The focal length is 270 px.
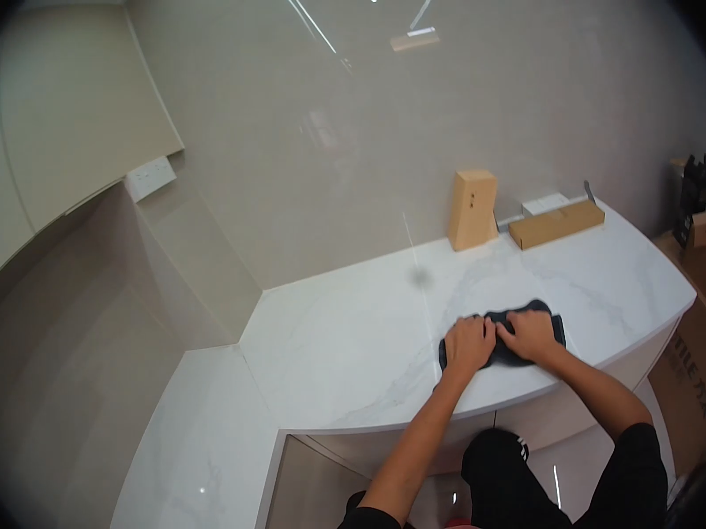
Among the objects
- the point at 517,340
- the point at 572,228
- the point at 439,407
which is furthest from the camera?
the point at 572,228

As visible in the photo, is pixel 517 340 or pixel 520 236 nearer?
pixel 517 340

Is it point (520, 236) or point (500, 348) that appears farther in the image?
point (520, 236)

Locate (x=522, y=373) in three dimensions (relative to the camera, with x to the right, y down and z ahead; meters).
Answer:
(0.314, 0.200, 0.400)

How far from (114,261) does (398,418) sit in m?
1.010

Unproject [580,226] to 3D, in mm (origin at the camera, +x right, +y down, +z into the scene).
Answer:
(663, -111, 577)

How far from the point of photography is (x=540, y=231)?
0.644 metres

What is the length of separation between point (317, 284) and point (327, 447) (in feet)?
1.866

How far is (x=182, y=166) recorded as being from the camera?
76.1cm

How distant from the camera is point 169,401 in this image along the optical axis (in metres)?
0.673

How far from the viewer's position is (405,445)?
330 mm

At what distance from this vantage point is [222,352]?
2.714ft

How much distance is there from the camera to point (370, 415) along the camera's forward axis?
47.7 cm

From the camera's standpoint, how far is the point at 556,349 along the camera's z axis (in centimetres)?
37.3

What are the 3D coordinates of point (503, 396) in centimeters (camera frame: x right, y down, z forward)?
(26.7, 23.2, 38.5)

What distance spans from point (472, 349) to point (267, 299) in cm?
79.2

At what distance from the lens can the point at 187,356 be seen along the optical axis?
2.862ft

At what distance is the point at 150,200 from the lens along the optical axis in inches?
24.22

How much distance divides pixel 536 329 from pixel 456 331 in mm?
165

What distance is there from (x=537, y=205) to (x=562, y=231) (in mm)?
160

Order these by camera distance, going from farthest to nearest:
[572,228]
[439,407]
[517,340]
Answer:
1. [572,228]
2. [517,340]
3. [439,407]

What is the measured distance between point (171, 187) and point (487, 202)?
94.9 centimetres
